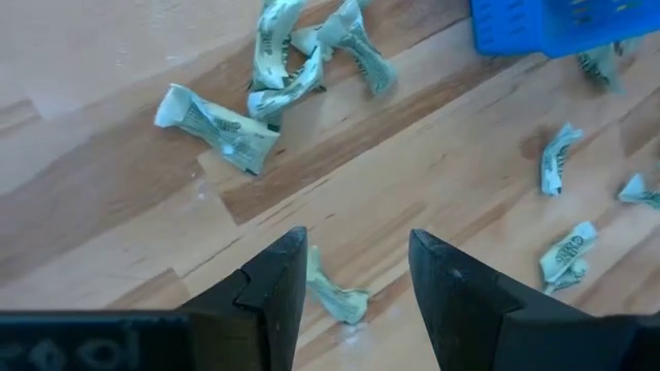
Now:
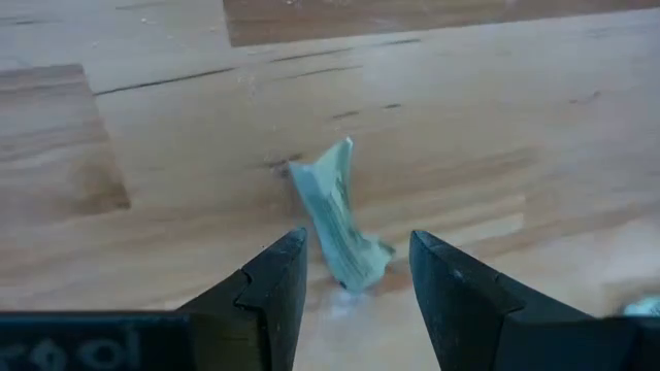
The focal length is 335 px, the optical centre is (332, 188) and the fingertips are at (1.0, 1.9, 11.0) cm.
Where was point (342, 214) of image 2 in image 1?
[327, 284]
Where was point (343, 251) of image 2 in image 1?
[337, 304]
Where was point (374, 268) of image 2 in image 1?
[360, 306]
